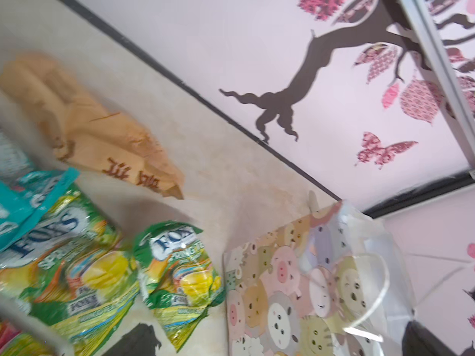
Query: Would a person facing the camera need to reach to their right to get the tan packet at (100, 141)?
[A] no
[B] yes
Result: B
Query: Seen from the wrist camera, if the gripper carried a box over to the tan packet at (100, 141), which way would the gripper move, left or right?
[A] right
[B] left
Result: B
